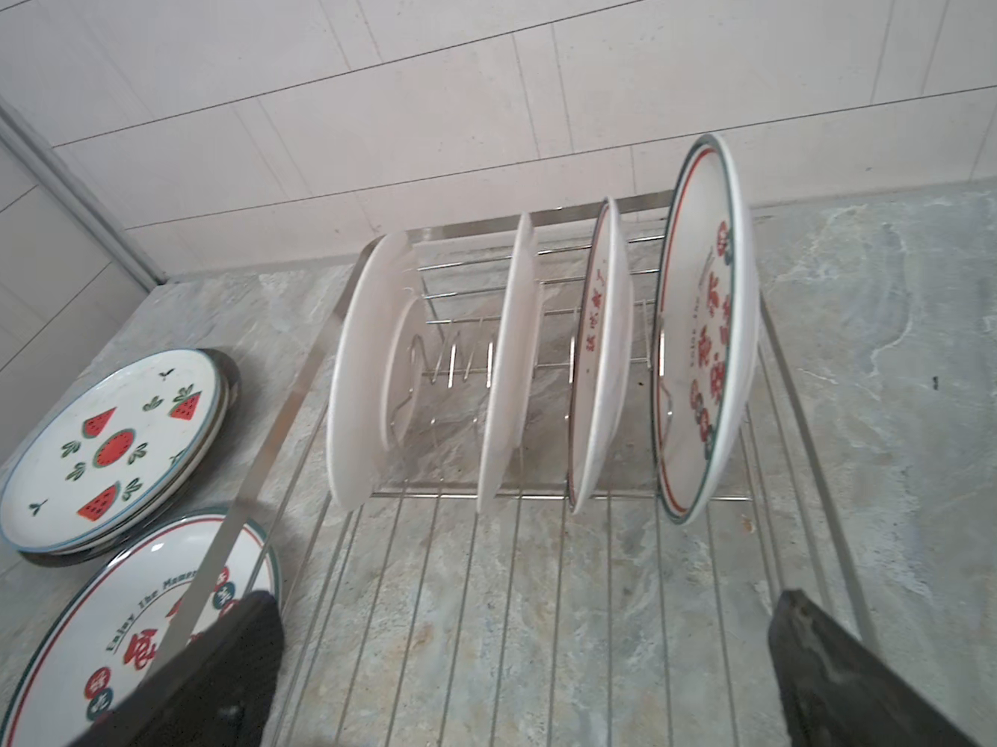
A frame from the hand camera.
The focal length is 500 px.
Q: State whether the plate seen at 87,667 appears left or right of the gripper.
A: Confirmed: left.
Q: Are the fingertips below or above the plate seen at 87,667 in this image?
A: The fingertips appear above the plate seen at 87,667 in the image.
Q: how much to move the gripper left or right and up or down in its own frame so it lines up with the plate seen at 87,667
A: To center the plate seen at 87,667 on the tool axis, the gripper moves 30.6 centimeters to the left and 27.9 centimeters down.
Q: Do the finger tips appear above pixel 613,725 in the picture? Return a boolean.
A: True.
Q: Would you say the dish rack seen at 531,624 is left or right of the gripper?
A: The dish rack seen at 531,624? right.
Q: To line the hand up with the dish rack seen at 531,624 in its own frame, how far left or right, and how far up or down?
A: Go 1.5 centimeters to the right and 20.8 centimeters down.
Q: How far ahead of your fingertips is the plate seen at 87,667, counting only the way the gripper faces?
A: Around 16.6 centimeters to go.
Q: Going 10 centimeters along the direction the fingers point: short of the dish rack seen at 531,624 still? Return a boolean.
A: True
